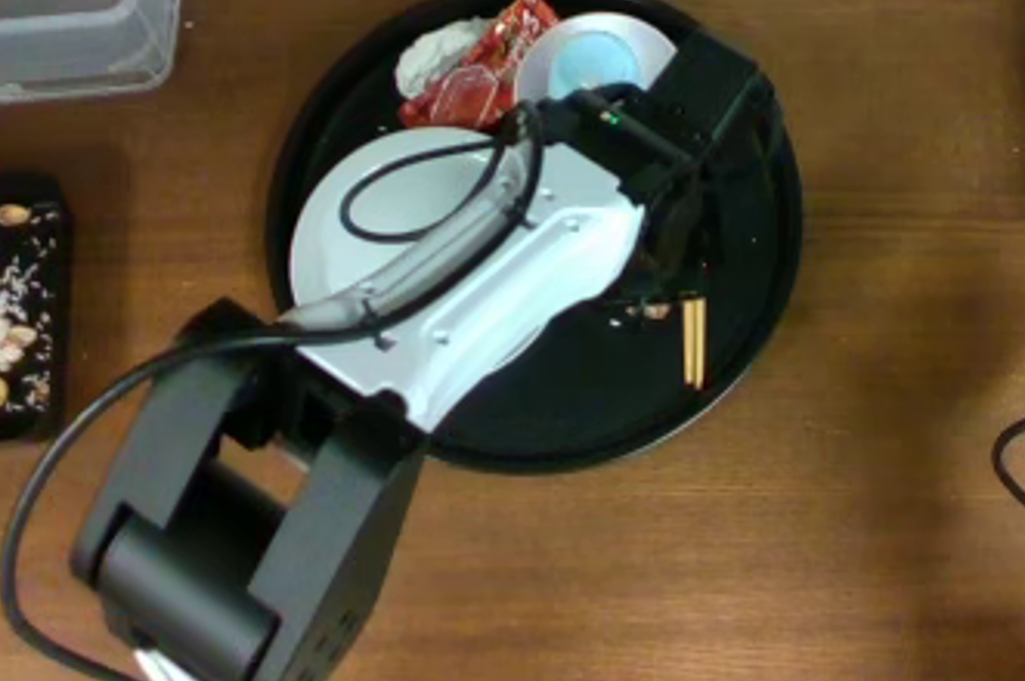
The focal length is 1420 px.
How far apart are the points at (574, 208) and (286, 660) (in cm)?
21.0
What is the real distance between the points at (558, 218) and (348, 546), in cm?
17.1
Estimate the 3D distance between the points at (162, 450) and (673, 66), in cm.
32.5
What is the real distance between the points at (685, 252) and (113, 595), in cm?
39.5
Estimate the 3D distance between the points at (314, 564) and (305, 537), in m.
0.009
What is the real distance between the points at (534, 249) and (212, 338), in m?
0.137
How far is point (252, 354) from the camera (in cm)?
46.9
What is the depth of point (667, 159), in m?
0.632
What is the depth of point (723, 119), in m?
0.720
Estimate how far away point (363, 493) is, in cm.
45.3
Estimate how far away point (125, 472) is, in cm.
47.8
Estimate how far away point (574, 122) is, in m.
0.631
